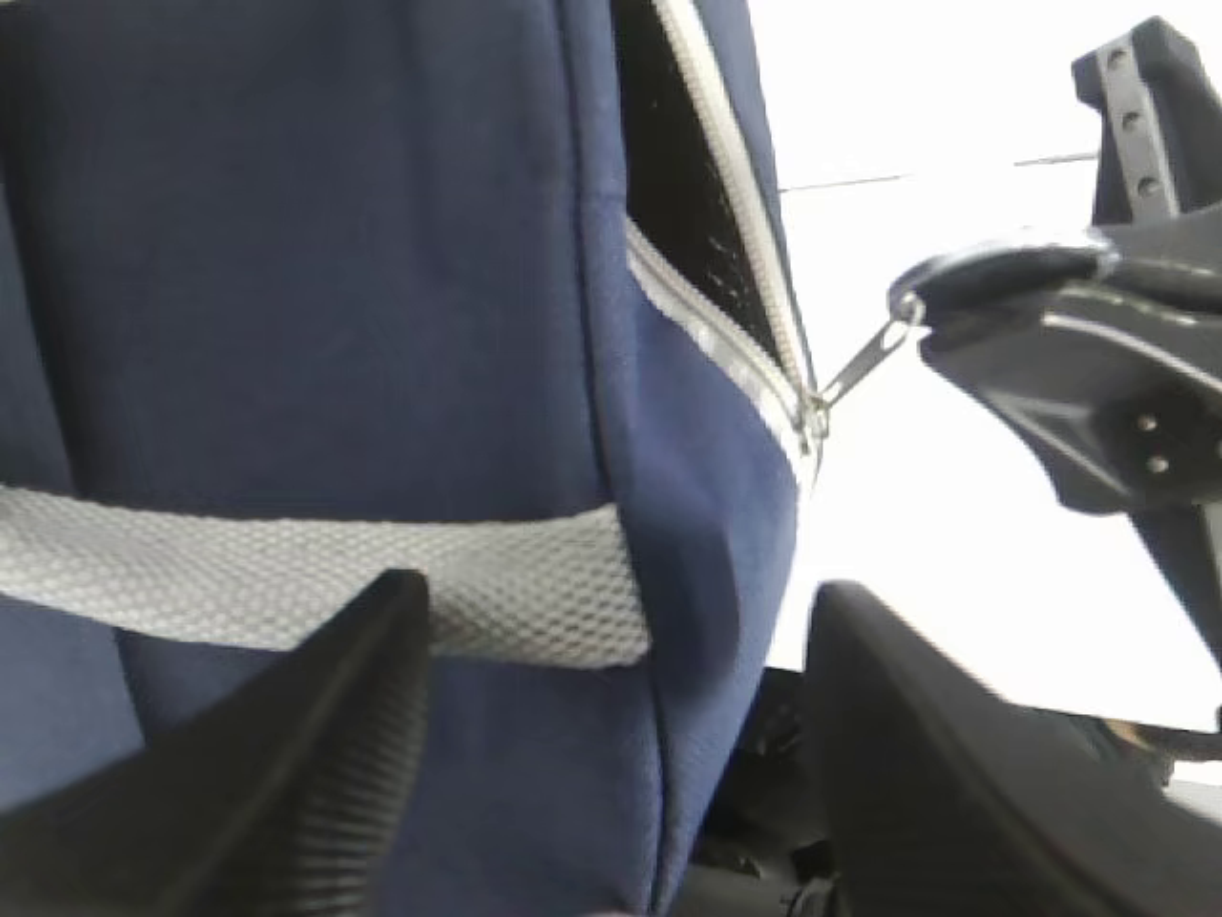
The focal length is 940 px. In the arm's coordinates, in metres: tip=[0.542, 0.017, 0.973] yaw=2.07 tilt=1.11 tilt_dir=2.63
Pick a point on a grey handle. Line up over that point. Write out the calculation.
Grey handle: at (289, 575)
Where the gripper would land: (523, 693)
Gap right in the picture ~ -0.021 m
Gap up in the picture ~ 0.015 m
Picture right, in the arm's axes = (cos(yaw), sin(yaw)) = (cos(2.07), sin(2.07)) = (-0.479, 0.878)
Picture up, in the arm's axes = (-sin(yaw), cos(yaw)) = (-0.878, -0.479)
Move = gap right * picture right + gap up * picture up = -0.021 * (-0.479, 0.878) + 0.015 * (-0.878, -0.479) = (-0.003, -0.026) m
Goal = tip + move = (0.542, 0.017) + (-0.003, -0.026) = (0.539, -0.009) m
Length of the move = sqrt((-0.003)**2 + (-0.026)**2) = 0.026 m
Lined up before moving (within 0.02 m)? 0.026 >= 0.02, so no
